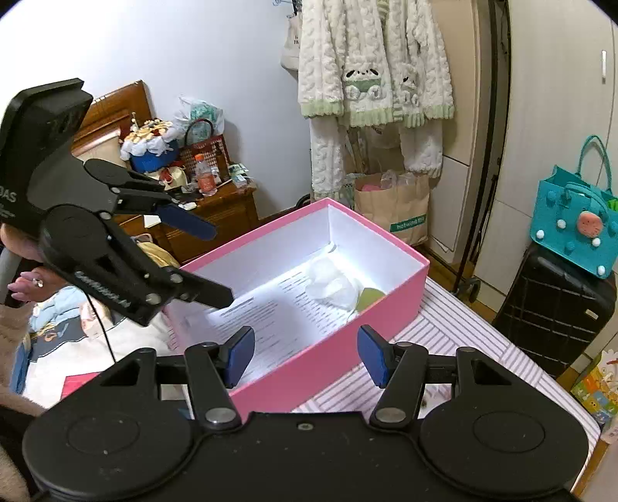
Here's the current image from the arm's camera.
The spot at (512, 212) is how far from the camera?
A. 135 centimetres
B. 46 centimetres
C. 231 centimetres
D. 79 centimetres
D.

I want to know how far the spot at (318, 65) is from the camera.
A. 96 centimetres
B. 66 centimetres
B.

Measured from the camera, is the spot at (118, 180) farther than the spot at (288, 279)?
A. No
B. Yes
A.

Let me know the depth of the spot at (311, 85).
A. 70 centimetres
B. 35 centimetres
A.

